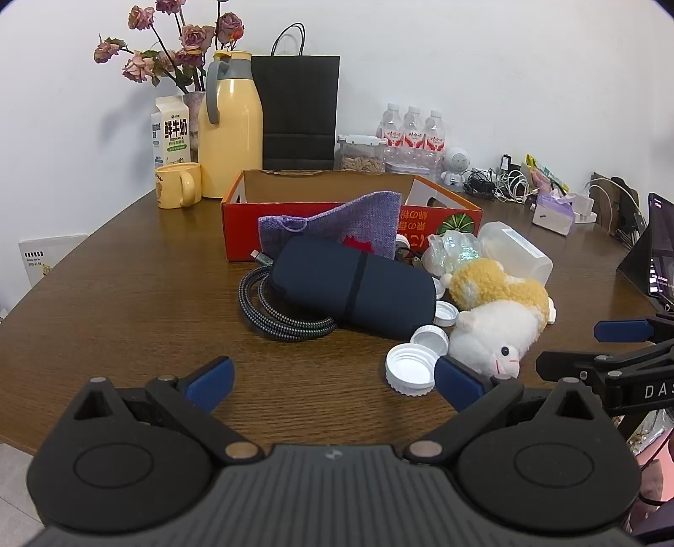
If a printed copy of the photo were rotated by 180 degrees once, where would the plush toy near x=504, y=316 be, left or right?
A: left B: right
A
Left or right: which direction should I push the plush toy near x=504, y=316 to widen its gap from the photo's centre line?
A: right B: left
A
